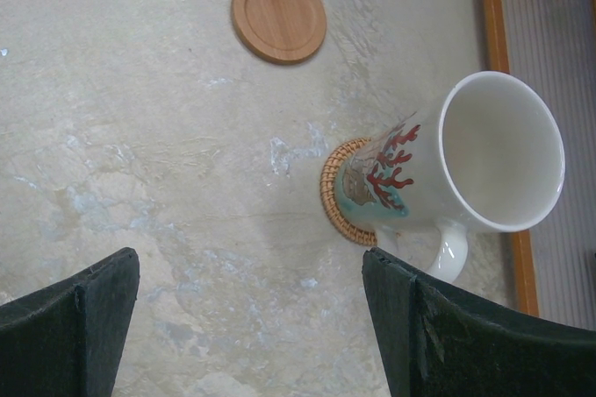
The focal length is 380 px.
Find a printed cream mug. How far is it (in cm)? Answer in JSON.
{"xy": [482, 158], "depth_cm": 26.8}
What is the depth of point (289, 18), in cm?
34.4
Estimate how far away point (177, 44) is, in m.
0.318
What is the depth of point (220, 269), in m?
0.307
